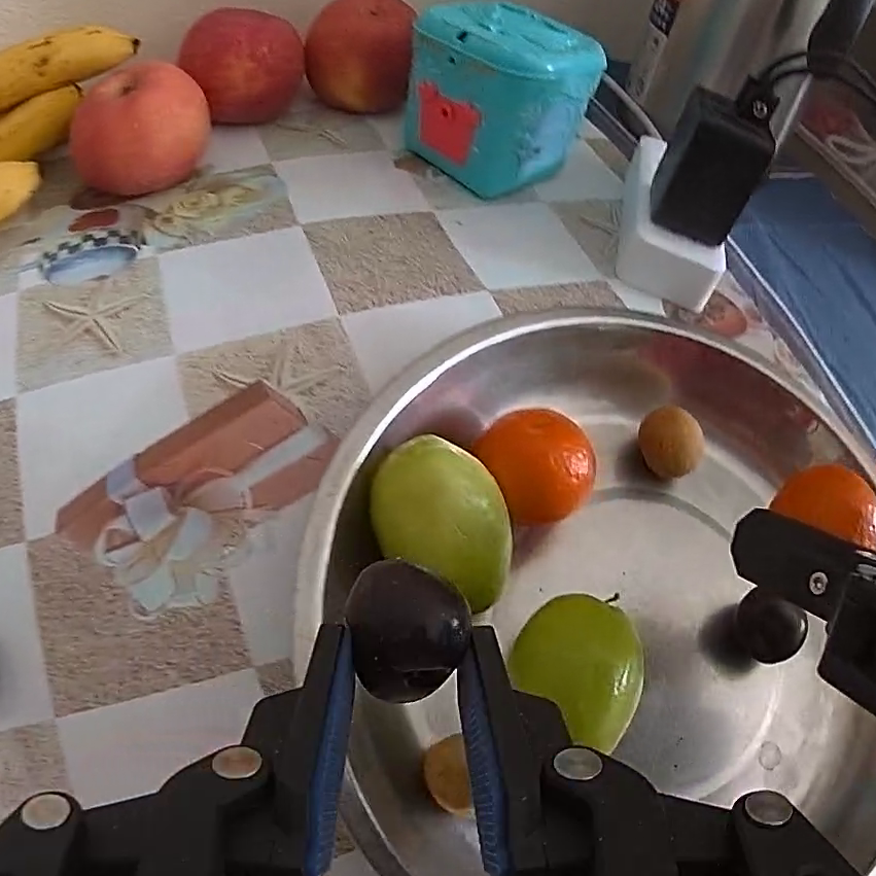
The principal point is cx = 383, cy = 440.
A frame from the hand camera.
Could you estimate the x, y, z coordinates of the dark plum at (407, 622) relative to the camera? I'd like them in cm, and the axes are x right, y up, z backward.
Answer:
(0.2, -2.6, -10.8)
